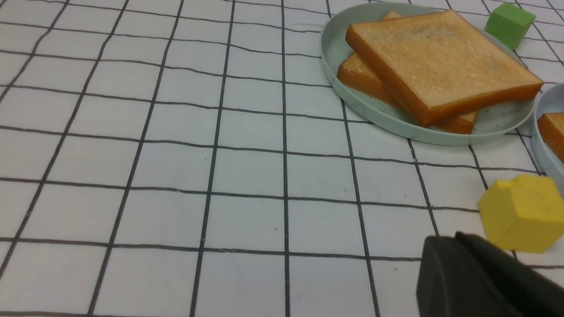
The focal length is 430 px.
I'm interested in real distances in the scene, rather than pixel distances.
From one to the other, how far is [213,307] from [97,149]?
130 mm

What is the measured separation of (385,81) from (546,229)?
14.9 cm

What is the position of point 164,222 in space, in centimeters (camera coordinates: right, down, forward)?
(-6.7, 3.6, 24.6)

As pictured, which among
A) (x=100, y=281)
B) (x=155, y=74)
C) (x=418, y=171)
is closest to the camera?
(x=100, y=281)

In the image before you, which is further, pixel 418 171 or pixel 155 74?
pixel 155 74

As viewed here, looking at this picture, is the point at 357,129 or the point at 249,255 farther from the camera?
the point at 357,129

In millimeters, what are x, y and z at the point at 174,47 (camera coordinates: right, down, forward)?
(-90, -92, 358)

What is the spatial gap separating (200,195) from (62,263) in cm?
8.1

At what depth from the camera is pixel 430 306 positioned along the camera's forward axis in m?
0.104

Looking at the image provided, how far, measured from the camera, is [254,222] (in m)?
0.253

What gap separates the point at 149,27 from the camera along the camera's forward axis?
0.374 meters

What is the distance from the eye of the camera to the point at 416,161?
1.006 feet

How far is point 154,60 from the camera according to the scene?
343 millimetres

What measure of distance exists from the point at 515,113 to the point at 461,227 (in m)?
0.127

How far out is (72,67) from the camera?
0.324m

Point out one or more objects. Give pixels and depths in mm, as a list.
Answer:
- yellow block (524,212): 241 mm

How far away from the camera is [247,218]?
25.5cm

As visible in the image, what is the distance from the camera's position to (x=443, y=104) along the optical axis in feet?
0.978
